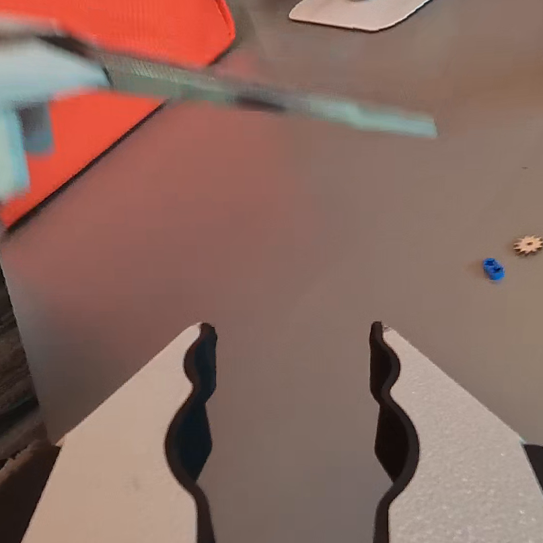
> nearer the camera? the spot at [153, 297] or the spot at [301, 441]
The spot at [301, 441]
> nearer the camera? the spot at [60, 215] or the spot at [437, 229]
The spot at [437, 229]
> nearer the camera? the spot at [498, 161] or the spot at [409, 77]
The spot at [498, 161]
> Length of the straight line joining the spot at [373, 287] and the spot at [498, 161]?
124 millimeters
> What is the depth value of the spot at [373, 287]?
341 millimeters
